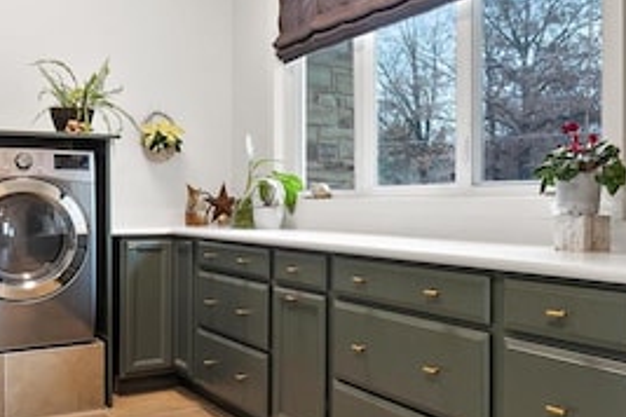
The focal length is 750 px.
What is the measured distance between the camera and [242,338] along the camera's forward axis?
3249mm

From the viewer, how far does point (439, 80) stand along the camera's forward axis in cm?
323

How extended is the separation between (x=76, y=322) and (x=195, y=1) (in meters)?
2.11

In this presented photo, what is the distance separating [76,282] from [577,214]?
8.09ft

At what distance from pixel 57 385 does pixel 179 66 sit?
201cm

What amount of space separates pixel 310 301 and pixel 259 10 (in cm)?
230

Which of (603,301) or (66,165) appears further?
(66,165)

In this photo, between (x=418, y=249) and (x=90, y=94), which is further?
(x=90, y=94)

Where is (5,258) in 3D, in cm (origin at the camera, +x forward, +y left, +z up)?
(353, 141, -23)

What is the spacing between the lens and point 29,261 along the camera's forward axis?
3.59 metres

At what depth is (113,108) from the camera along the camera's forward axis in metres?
4.35

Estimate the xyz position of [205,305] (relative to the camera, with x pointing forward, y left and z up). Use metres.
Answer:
(3.61, 0.51, -0.47)

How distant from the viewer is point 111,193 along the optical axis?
4083mm

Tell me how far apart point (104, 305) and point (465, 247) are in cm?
213

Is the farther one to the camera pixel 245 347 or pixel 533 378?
pixel 245 347

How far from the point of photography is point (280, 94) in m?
4.27

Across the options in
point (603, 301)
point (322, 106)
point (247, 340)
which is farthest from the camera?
point (322, 106)

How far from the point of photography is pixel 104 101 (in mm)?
4217

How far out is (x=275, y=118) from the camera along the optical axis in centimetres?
427

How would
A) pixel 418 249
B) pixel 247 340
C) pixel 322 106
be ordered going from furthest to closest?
1. pixel 322 106
2. pixel 247 340
3. pixel 418 249

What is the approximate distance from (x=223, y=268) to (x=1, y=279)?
1.03m

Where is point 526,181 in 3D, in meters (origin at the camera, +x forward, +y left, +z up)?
(2.75, -0.80, 0.10)

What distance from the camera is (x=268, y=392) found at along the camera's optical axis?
10.00 ft
